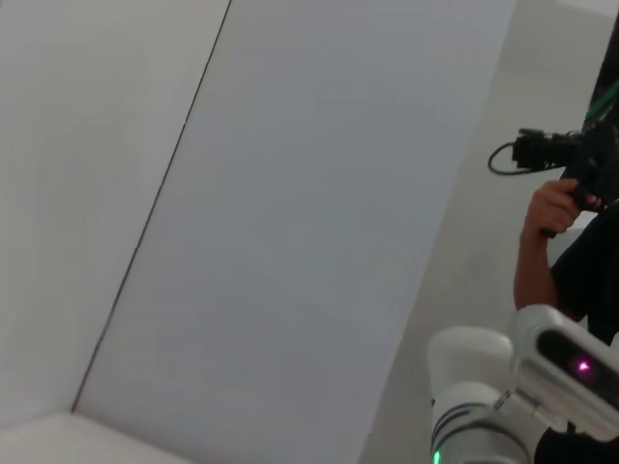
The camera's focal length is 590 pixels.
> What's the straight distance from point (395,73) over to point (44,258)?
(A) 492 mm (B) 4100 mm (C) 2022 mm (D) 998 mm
(A) 492 mm
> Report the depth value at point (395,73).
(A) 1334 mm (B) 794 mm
(B) 794 mm
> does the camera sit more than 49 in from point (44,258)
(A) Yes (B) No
(B) No
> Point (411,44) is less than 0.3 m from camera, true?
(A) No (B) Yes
(A) No
